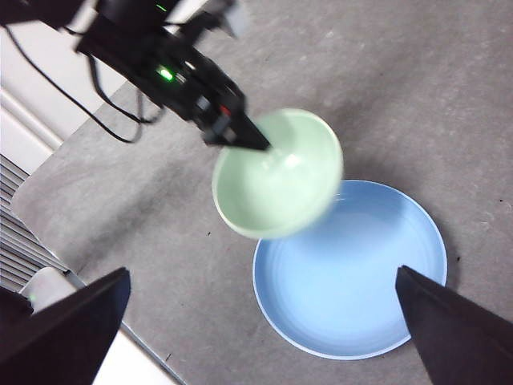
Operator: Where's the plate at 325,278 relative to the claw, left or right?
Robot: The answer is right.
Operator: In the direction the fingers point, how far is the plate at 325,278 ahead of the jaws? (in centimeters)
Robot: About 22.7 centimeters along the axis.
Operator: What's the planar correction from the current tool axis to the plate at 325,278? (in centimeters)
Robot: Move the gripper 6.7 centimeters to the right and 15.8 centimeters down.
